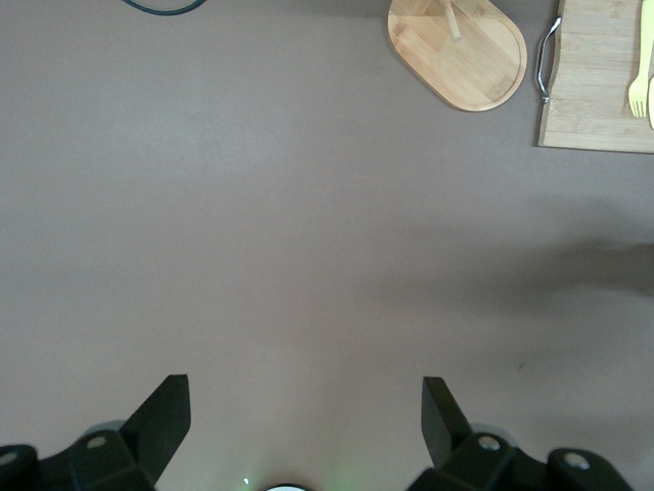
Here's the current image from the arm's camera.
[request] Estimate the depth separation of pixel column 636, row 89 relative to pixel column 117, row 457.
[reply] Roughly 46.6 cm.
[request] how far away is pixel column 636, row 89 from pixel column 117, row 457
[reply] They're about 73.3 cm apart.
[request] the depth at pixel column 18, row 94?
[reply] Roughly 58.2 cm.
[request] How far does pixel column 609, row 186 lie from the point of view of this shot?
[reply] 60.7 cm or so.
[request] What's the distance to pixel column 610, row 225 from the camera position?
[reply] Approximately 61.7 cm.
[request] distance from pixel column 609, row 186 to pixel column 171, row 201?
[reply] Straight line: 67.8 cm.
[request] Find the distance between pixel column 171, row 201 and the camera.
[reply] Looks like 61.1 cm.
